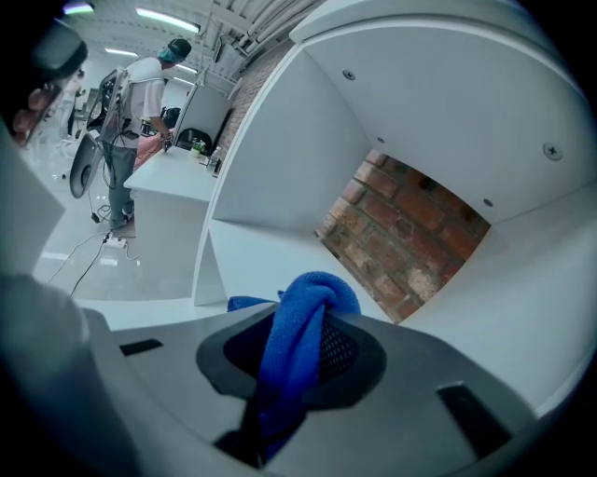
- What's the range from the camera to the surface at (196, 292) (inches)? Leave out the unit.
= 9.3
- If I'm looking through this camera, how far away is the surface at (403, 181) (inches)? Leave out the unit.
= 10.4
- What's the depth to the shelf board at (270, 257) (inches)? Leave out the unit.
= 7.0
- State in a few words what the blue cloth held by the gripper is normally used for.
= Wiping or drying surfaces
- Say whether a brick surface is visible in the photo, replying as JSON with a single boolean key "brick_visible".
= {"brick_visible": true}
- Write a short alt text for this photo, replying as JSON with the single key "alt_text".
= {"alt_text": "Fisheye view from a gripper holding a blue cloth beside a white shelf unit, with a person standing in the background."}
